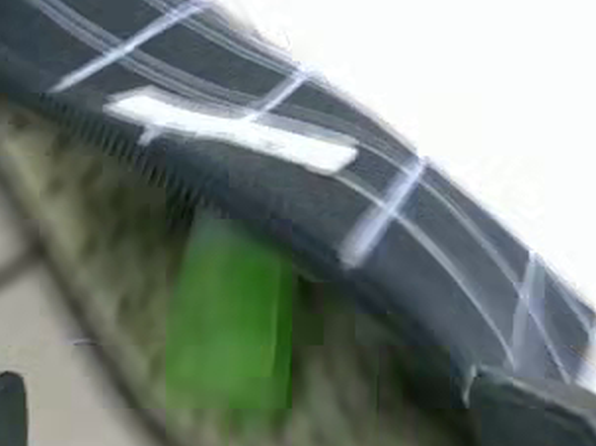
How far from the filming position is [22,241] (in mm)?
163

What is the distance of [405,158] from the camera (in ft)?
0.52

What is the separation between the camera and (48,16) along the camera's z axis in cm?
16.0

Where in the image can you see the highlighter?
(229,316)

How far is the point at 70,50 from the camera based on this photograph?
0.15 meters

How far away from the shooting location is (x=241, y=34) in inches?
7.35

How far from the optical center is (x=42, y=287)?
0.16 metres

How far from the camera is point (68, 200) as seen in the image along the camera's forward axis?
158 millimetres

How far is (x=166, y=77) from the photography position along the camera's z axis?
0.16m
